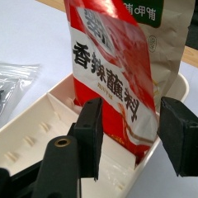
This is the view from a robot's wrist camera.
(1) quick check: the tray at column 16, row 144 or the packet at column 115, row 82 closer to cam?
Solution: The packet, I think.
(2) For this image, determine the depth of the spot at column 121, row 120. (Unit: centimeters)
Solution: 18.4 cm or so.
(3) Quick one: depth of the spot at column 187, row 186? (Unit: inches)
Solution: Maybe 8.0 in.
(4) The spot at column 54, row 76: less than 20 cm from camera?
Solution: no
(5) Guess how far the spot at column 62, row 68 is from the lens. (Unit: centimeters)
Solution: Looks like 32.5 cm.
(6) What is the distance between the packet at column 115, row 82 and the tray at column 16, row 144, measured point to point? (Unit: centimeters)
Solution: roughly 14.4 cm
